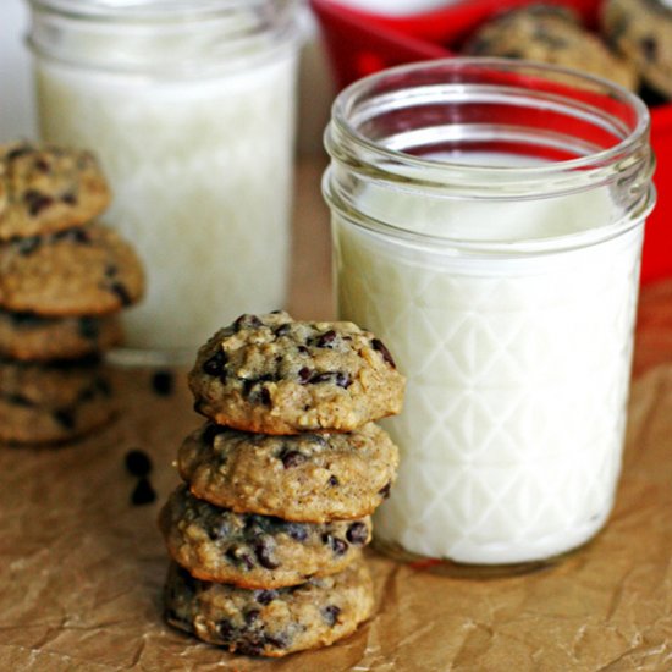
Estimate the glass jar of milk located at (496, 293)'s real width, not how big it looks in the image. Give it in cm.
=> about 6.5 cm
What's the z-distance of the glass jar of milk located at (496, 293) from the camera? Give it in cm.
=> about 37.4 cm
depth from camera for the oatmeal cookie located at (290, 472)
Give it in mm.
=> about 353 mm
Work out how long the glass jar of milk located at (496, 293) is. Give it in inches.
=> about 4.3 in
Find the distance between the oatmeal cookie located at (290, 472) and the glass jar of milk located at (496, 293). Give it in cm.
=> about 5.9 cm
